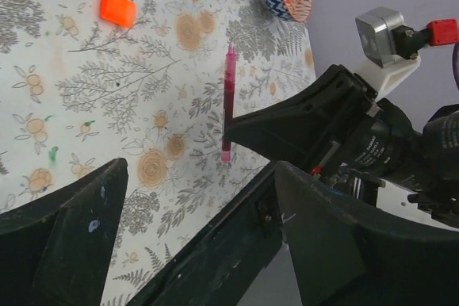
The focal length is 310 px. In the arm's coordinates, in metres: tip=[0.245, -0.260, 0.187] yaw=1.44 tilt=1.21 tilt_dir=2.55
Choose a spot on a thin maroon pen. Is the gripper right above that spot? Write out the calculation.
Thin maroon pen: at (227, 90)
Spot straight below the gripper: (48, 164)
Gap right in the picture ≈ 0.110 m
Gap up in the picture ≈ 0.068 m
Picture right, in the arm's axes = (cos(yaw), sin(yaw)) = (cos(1.44), sin(1.44)) = (0.130, 0.991)
Picture up, in the arm's axes = (-sin(yaw), cos(yaw)) = (-0.991, 0.130)
Move = gap right * picture right + gap up * picture up = 0.110 * (0.130, 0.991) + 0.068 * (-0.991, 0.130) = (-0.053, 0.118) m
Target = tip + move = (0.245, -0.260) + (-0.053, 0.118) = (0.192, -0.142) m
Distance to move = sqrt((-0.053)^2 + 0.118^2) = 0.129 m
Lined up (within 0.02 m)? 0.129 >= 0.02, so no
